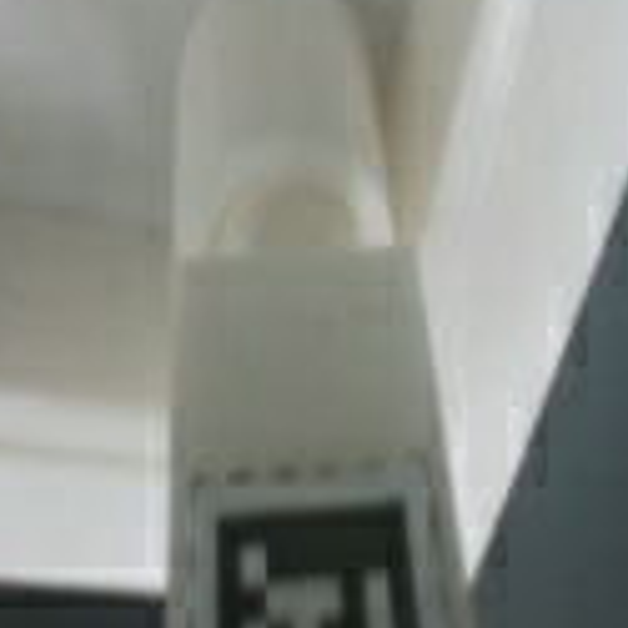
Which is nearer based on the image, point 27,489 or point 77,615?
point 27,489

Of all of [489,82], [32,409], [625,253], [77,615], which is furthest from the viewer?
[77,615]

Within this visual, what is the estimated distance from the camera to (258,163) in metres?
0.106

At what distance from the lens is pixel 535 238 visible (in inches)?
4.68

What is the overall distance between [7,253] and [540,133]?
0.087 meters

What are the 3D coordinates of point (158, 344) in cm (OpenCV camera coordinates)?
(-2.7, 0.3, 13.5)

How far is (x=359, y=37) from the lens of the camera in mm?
126

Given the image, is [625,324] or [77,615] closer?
[625,324]

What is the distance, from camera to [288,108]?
10.9 centimetres

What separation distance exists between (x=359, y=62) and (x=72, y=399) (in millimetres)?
55

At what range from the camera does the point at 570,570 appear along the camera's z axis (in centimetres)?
20.8

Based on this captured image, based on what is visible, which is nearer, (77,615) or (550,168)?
(550,168)

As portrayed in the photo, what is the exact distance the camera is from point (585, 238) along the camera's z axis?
0.393 ft

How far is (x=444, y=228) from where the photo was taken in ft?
0.383

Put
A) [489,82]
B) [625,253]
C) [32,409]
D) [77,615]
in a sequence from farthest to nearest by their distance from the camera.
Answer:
[77,615] > [625,253] > [32,409] > [489,82]

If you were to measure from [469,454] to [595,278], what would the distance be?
0.043 meters

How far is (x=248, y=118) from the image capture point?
109mm

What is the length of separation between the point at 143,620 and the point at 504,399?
109 millimetres

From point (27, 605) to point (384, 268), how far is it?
0.141 metres

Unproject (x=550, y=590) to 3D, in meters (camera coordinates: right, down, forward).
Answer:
(0.062, 0.041, 0.212)

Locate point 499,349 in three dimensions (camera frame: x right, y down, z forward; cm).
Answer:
(3.0, 0.3, 12.8)

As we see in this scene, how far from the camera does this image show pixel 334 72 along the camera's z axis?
0.379 feet
